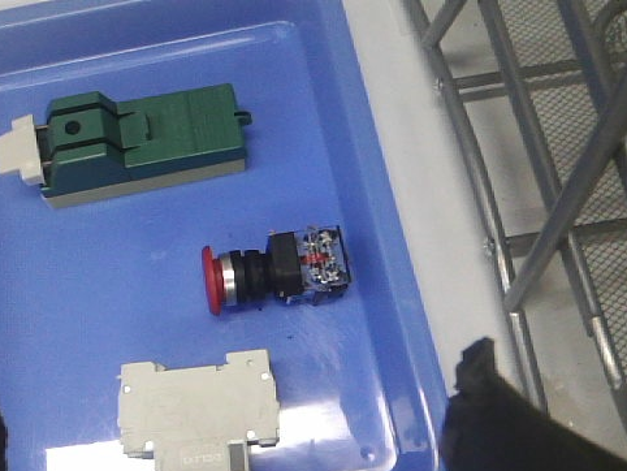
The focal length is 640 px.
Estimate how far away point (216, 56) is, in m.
0.403
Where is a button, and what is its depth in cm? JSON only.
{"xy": [280, 268], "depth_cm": 32.8}
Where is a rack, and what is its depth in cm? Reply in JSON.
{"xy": [563, 194], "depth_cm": 25.2}
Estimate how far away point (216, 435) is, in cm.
29.8
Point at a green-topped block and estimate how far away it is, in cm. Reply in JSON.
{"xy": [141, 137], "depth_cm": 35.5}
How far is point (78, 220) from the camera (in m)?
0.376
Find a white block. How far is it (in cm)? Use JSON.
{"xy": [198, 427], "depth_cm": 30.0}
